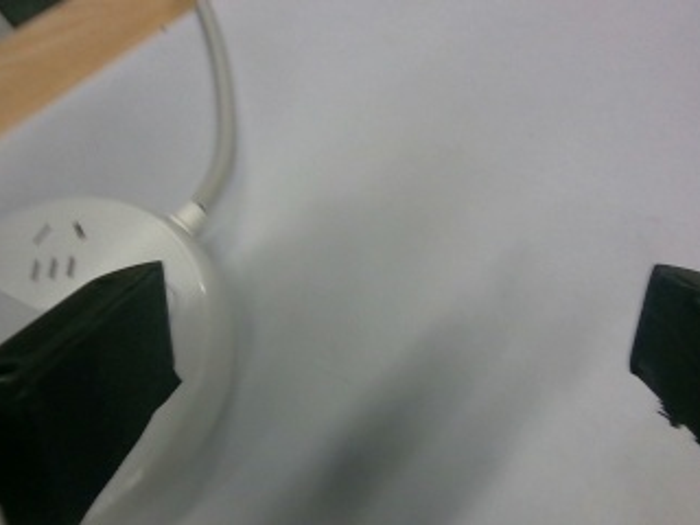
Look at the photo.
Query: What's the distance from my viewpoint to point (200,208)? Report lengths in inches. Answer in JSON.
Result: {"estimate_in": 7.1}
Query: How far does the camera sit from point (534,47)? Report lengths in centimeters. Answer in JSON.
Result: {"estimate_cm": 23.2}
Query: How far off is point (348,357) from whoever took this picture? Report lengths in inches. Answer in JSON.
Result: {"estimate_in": 6.9}
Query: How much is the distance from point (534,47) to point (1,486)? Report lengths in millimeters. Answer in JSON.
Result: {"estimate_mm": 258}
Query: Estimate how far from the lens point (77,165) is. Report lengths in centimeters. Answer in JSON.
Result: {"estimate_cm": 22.0}
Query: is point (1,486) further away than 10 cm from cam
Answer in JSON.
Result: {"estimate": false}
